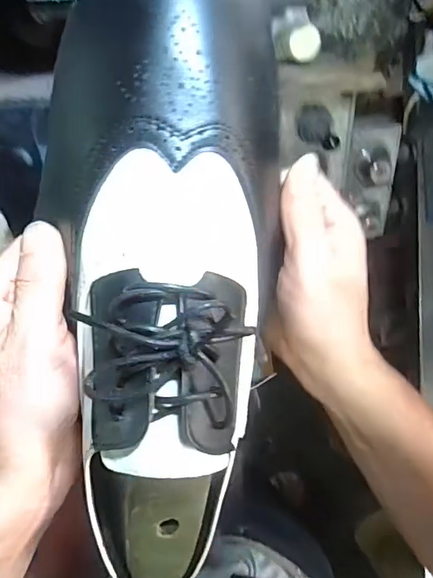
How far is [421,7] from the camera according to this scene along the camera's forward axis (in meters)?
0.747

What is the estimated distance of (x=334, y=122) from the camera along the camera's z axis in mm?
600

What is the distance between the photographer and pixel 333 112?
594 mm

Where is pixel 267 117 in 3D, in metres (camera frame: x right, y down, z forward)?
(0.024, -0.082, 0.222)

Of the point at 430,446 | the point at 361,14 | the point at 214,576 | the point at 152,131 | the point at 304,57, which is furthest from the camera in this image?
the point at 361,14

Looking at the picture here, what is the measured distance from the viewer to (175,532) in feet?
0.709

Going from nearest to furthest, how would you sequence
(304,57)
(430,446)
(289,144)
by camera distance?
(430,446) < (304,57) < (289,144)

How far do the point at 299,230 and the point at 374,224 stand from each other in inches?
18.38

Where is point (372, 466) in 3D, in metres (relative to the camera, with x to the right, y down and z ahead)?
(0.104, 0.118, 0.313)

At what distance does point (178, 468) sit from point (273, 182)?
0.141m

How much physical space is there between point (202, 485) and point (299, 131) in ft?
1.601

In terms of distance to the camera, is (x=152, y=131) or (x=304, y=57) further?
(x=304, y=57)

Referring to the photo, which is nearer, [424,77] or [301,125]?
[301,125]

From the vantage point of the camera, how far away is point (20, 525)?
216 millimetres

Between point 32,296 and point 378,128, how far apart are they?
22.08 inches

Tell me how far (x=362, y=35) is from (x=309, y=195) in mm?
668

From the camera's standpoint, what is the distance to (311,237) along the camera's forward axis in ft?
0.798

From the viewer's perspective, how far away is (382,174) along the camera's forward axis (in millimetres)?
616

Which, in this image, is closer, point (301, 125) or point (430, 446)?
point (430, 446)

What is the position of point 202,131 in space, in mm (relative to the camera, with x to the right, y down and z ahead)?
(-6, -64, 189)

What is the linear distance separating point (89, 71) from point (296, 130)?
1.407 ft

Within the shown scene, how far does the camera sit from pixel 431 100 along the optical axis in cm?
75.6

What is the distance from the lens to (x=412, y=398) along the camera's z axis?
11.48 inches
